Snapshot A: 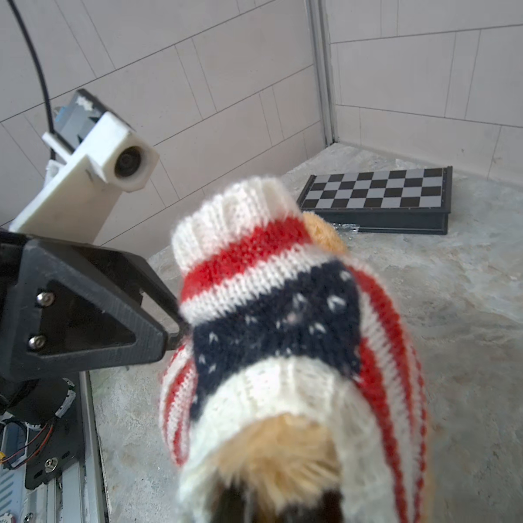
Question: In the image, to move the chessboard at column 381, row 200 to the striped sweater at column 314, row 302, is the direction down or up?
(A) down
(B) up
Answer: A

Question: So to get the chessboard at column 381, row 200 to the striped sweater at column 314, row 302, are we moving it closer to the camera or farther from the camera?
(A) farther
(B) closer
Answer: B

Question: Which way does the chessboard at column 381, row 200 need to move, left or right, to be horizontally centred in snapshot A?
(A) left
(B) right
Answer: A

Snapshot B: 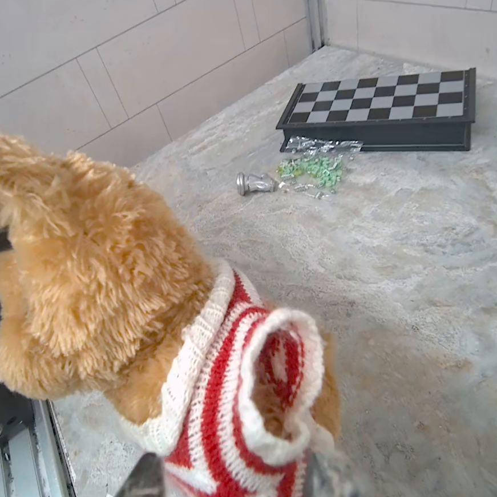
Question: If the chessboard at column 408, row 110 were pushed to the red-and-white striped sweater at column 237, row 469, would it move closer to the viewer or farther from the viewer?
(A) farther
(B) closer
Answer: B

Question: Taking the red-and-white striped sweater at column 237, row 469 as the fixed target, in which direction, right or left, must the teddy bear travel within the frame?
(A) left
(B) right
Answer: B

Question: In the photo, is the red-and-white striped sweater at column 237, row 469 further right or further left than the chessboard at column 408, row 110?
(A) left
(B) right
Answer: A

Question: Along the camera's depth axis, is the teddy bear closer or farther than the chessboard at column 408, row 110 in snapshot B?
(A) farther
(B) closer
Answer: B

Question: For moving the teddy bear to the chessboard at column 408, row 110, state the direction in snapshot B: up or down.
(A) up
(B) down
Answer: A

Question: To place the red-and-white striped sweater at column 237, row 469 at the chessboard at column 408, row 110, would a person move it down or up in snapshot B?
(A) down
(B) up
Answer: B

